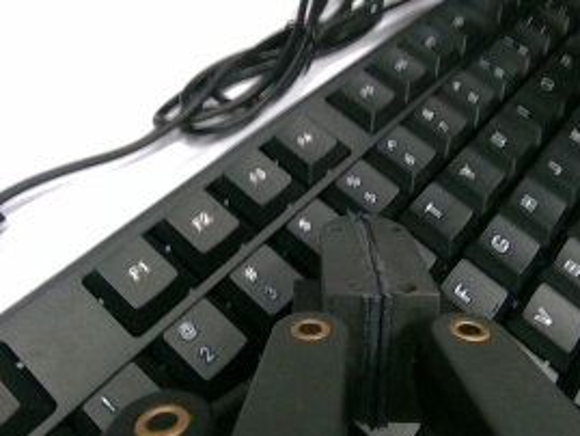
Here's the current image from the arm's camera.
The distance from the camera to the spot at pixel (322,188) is 12.8 centimeters.
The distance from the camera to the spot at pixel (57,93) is 16.2 centimeters.
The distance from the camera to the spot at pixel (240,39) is 18.6 centimeters.
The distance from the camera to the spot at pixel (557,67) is 16.5 centimeters.
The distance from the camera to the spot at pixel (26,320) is 10.2 centimeters.
